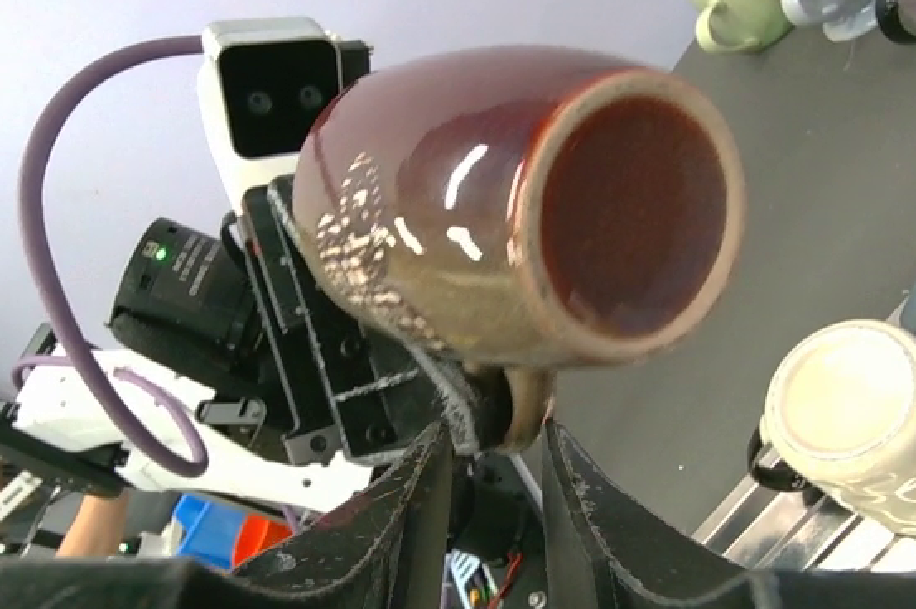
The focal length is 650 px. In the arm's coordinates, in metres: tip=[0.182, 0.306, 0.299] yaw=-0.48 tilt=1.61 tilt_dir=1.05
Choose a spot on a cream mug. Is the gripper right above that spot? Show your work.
Cream mug: pixel (885, 427)
Where the gripper would land: (517, 448)
Offset right in the picture ≈ 0.035 m
Offset up in the picture ≈ 0.080 m
Picture right, in the arm's axes = (cos(yaw), sin(yaw)) = (cos(-0.48), sin(-0.48)) = (0.887, -0.462)
Picture up, in the arm's axes = (-sin(yaw), cos(yaw)) = (0.462, 0.887)
Move = offset right × picture right + offset up × picture up = 0.035 × (0.887, -0.462) + 0.080 × (0.462, 0.887) = (0.068, 0.055) m
New position = tip + move = (0.182, 0.306) + (0.068, 0.055) = (0.250, 0.361) m
Length of the move = √(0.068² + 0.055²) = 0.087 m
Lined up (within 0.02 m)? 0.087 ≥ 0.02, so no
